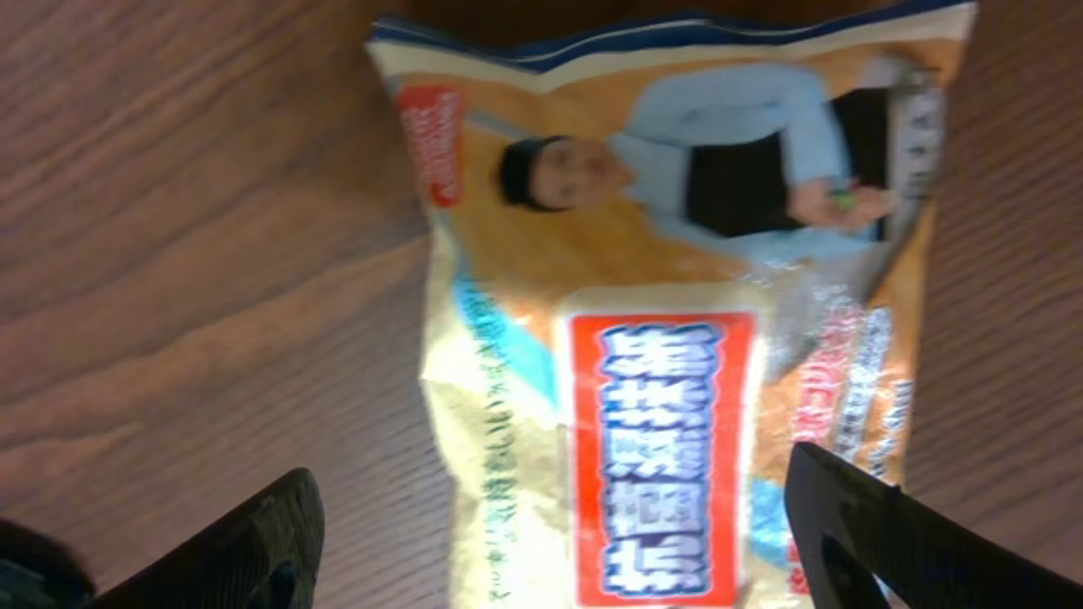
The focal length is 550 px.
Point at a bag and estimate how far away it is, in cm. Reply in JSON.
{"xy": [679, 161], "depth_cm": 11.4}
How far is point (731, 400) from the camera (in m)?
0.129
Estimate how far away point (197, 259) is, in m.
0.171
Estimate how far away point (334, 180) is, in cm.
16.4
